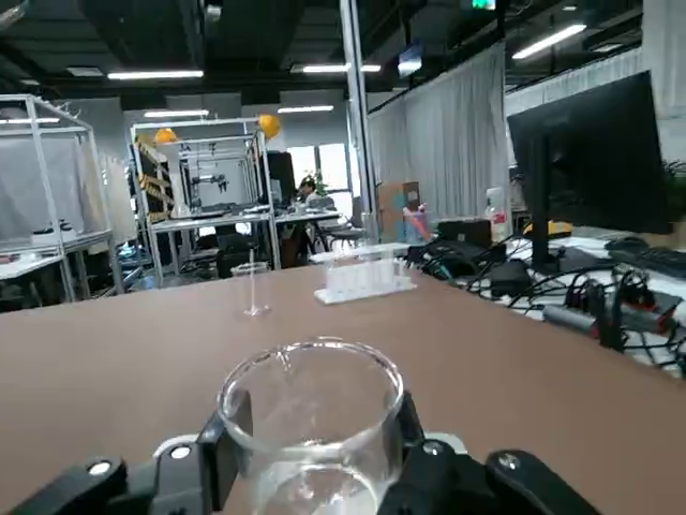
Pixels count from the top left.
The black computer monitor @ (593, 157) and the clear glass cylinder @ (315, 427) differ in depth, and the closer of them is the clear glass cylinder.
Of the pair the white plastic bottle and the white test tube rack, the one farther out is the white plastic bottle.
